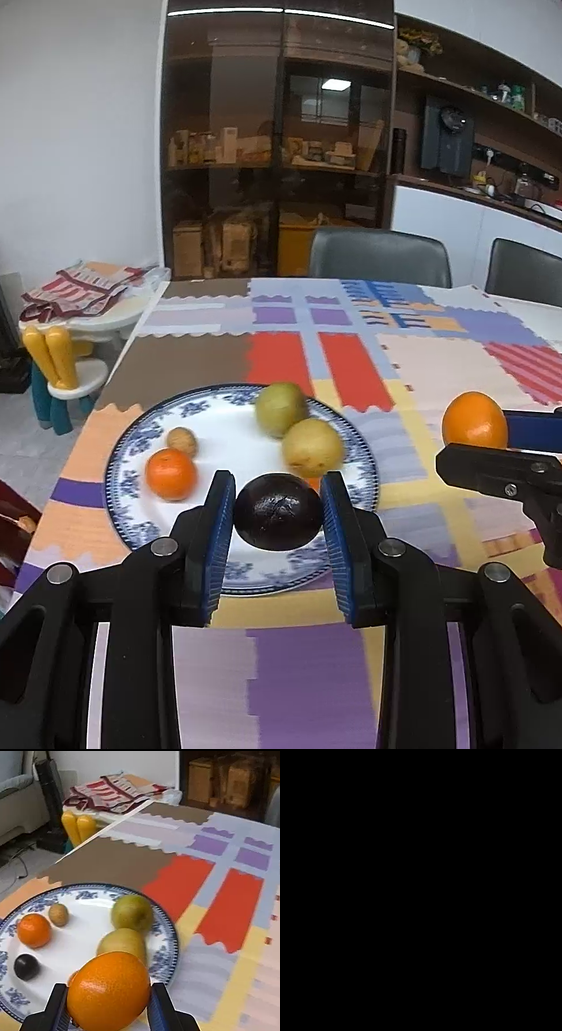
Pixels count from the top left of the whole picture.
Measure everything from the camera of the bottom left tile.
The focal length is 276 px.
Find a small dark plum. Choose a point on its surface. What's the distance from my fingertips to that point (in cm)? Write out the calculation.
Where the fingertips would meet: at (111, 993), depth ≈ 12.9 cm
Small dark plum: at (26, 967), depth ≈ 27.1 cm
Ahead = object depth - fingertip depth = 27.1 - 12.9 = 14.2 cm
Right of the fingertips ≈ -8.5 cm
Down from the fingertips ≈ 1.5 cm
Distance = √(ahead² + right² + down²) = √(14.2² + (-8.5)² + 1.5²) = 16.6 cm
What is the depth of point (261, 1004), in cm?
23.4
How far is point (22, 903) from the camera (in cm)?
36.2
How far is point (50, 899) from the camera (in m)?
0.368
